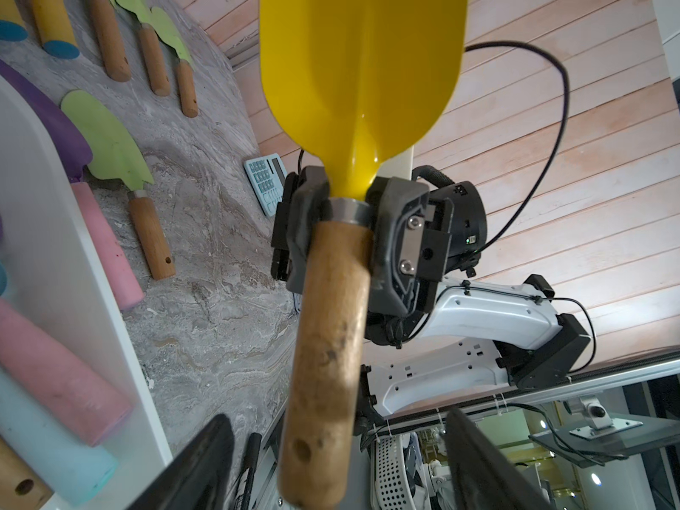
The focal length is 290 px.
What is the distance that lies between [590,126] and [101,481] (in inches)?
36.56

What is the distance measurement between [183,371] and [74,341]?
0.454ft

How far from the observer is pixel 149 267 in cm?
29.9

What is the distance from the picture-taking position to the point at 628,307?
2.174ft

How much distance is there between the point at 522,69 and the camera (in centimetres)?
65.5

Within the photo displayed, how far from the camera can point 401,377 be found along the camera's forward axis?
1.429 ft

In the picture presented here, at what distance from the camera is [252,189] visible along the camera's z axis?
591 millimetres

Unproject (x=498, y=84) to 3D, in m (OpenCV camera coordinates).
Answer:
(0.364, -0.366, 0.666)

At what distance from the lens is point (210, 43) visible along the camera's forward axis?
61.7 cm

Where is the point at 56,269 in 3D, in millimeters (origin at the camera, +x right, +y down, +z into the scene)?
(-174, 8, 174)

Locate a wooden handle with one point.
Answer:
[327, 336]

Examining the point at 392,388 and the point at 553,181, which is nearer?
the point at 392,388

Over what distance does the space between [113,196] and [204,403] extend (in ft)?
0.735

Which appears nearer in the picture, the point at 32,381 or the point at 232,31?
the point at 32,381

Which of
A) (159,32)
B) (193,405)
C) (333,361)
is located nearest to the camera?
(333,361)

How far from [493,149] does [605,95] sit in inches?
9.50

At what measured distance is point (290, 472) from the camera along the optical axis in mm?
80

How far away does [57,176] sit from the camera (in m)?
0.171
